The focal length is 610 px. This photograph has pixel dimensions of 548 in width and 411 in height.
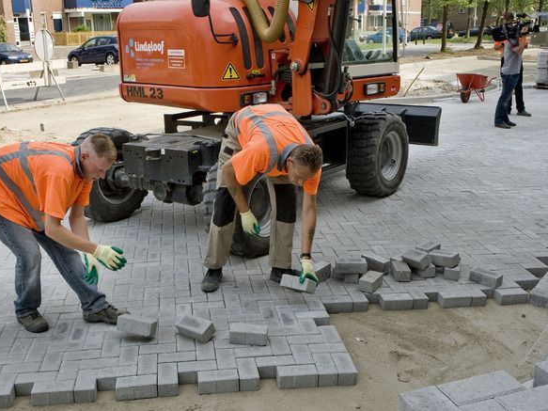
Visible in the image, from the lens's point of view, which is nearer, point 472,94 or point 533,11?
point 472,94

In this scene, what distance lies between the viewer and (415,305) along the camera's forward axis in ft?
16.5

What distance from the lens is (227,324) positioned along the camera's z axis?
4.57 meters

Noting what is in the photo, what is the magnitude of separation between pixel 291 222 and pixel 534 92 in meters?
15.2

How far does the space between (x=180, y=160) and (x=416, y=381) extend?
310 cm

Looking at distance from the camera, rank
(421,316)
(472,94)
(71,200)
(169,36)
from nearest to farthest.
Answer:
(71,200) < (421,316) < (169,36) < (472,94)

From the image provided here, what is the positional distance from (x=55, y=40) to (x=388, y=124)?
159ft

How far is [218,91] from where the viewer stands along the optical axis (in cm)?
620

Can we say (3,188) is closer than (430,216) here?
Yes

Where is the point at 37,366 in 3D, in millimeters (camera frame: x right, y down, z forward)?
(-1569, 1065, 3995)

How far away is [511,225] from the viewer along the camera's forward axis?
22.3 ft

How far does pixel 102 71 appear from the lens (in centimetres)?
2821

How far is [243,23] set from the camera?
623 cm

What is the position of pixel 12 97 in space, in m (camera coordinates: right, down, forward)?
(-8.41, -3.48, 19.38)

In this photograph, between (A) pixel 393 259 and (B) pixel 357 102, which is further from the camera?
(B) pixel 357 102

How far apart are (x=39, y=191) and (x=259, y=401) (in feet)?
6.34

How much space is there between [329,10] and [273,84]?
0.97 metres

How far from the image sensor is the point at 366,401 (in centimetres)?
382

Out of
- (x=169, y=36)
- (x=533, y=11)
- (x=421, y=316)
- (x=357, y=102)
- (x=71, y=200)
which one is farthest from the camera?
(x=533, y=11)

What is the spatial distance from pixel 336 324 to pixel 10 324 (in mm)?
2488

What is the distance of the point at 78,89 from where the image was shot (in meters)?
21.1

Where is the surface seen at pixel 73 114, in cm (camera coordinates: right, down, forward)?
(-515, -235, 1554)

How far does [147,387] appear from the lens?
379 cm
